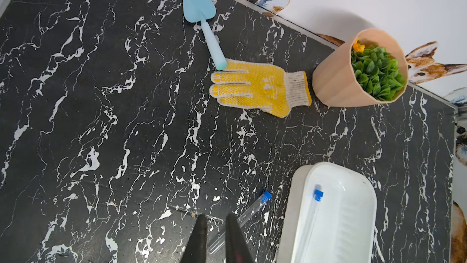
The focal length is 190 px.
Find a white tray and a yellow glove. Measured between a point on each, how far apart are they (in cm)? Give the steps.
White tray: at (337, 260), depth ~ 40.0 cm
Yellow glove: at (250, 84), depth ~ 40.9 cm
Gap in the image plane ~ 39.1 cm
Depth gap = 40.9 - 40.0 = 0.9 cm
Distance = sqrt(gap in the image plane**2 + depth gap**2) = sqrt(39.1**2 + 0.9**2) = 39.1 cm
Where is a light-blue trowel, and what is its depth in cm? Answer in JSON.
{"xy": [199, 9], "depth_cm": 40.9}
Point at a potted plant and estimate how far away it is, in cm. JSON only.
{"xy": [362, 75], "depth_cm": 34.7}
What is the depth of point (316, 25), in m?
0.474
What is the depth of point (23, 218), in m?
0.308
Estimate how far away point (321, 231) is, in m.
0.410
